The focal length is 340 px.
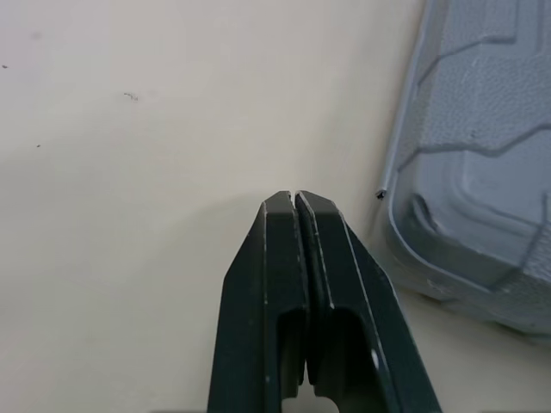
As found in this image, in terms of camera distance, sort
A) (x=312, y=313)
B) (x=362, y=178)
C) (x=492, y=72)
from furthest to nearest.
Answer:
1. (x=362, y=178)
2. (x=492, y=72)
3. (x=312, y=313)

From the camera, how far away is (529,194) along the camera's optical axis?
0.226 ft

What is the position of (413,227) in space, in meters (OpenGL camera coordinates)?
(0.029, -0.004, -0.071)

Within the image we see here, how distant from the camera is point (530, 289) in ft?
0.223

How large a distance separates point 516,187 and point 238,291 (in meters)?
0.060

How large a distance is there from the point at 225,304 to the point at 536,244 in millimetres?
61

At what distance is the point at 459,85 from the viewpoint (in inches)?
3.39

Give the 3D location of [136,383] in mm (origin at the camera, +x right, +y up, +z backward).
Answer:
(-41, -51, -97)

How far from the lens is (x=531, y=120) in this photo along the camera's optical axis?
3.05 inches

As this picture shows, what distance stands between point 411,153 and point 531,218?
28mm

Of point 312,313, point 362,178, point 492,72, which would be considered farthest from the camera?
point 362,178

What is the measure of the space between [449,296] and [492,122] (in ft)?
0.140

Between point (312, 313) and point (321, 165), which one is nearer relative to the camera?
point (312, 313)

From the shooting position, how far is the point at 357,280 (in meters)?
0.061

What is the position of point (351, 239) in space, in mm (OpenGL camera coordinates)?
(15, -7, -68)

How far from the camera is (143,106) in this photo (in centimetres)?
14.8

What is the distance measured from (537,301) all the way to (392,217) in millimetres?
34

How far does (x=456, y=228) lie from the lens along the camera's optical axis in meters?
0.068

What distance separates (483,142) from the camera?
0.075 metres

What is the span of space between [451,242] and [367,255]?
0.060ft

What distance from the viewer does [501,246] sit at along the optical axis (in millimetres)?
66

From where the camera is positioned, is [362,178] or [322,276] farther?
[362,178]

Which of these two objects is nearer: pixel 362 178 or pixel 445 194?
pixel 445 194
